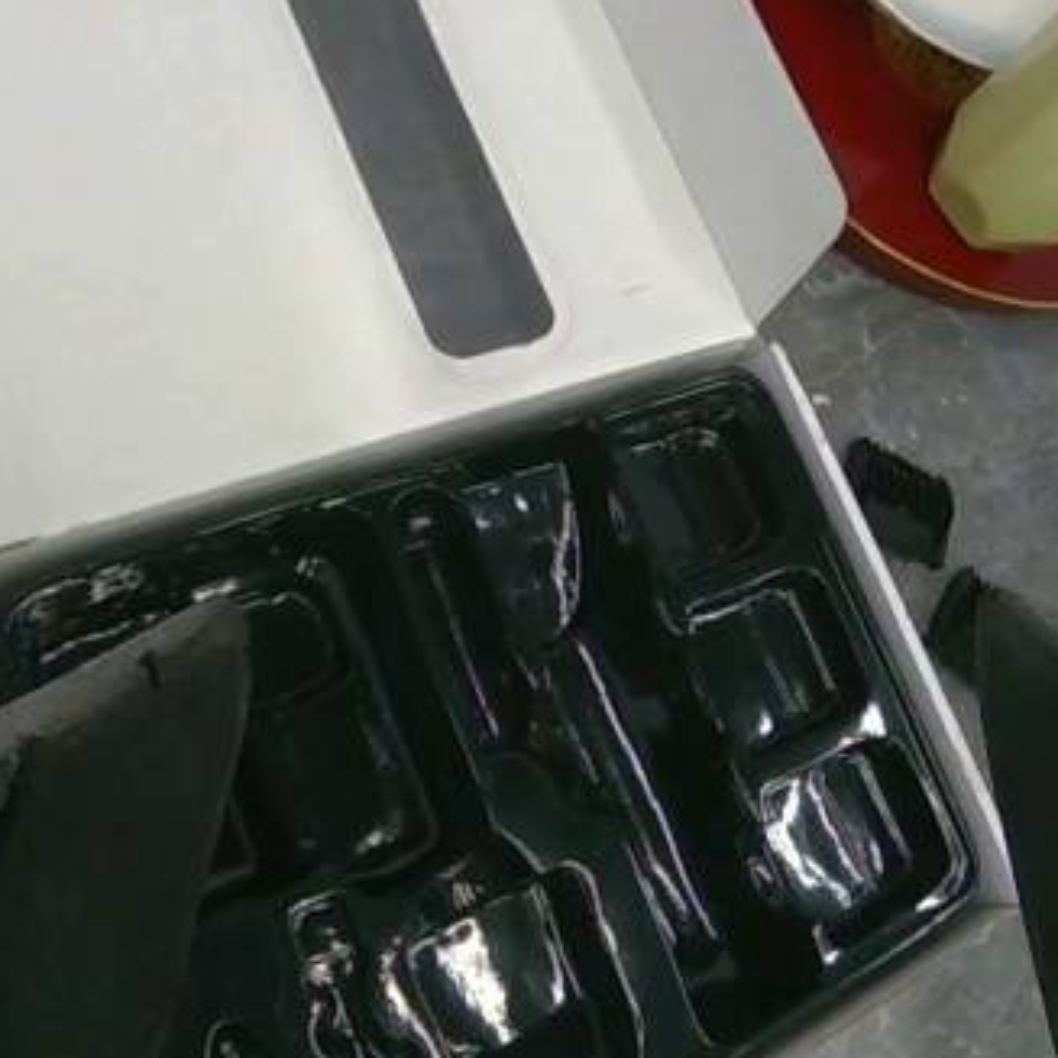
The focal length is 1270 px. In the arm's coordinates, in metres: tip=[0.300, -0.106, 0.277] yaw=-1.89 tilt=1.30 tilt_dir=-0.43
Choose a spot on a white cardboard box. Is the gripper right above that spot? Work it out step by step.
White cardboard box: at (92, 296)
Spot straight below the gripper: (289, 833)
Error right in the picture ≈ -0.071 m
Error up in the picture ≈ 0.136 m
Picture right, in the arm's axes = (cos(yaw), sin(yaw)) = (cos(-1.89), sin(-1.89)) = (-0.314, -0.949)
Picture up, in the arm's axes = (-sin(yaw), cos(yaw)) = (0.949, -0.314)
Move = error right · picture right + error up · picture up = -0.071 · (-0.314, -0.949) + 0.136 · (0.949, -0.314) = (0.151, 0.025) m
Goal = tip + move = (0.300, -0.106) + (0.151, 0.025) = (0.451, -0.081) m
Length of the move = √(0.151² + 0.025²) = 0.153 m
Lined up (within 0.02 m)? 0.153 ≥ 0.02, so no
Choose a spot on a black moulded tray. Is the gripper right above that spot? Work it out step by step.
Black moulded tray: at (593, 797)
Spot straight below the gripper: (289, 833)
Error right in the picture ≈ 0.086 m
Error up in the picture ≈ 0.014 m
Picture right, in the arm's axes = (cos(yaw), sin(yaw)) = (cos(-1.89), sin(-1.89)) = (-0.314, -0.949)
Picture up, in the arm's axes = (-sin(yaw), cos(yaw)) = (0.949, -0.314)
Move = error right · picture right + error up · picture up = 0.086 · (-0.314, -0.949) + 0.014 · (0.949, -0.314) = (-0.014, -0.086) m
Goal = tip + move = (0.300, -0.106) + (-0.014, -0.086) = (0.286, -0.192) m
Length of the move = √((-0.014)² + (-0.086)²) = 0.087 m
Lined up (within 0.02 m)? 0.087 ≥ 0.02, so no
